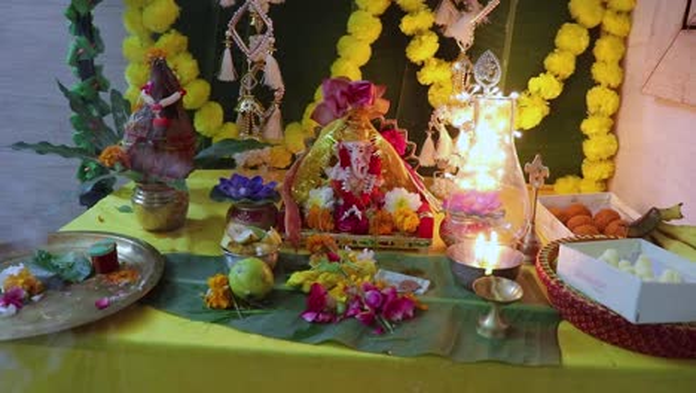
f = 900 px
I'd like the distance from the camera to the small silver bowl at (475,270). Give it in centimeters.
about 124.5 cm
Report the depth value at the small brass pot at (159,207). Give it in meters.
about 1.393 m
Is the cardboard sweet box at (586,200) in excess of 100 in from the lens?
no
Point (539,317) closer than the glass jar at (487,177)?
yes
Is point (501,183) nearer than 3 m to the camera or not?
yes
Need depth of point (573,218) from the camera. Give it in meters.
about 1.443 m
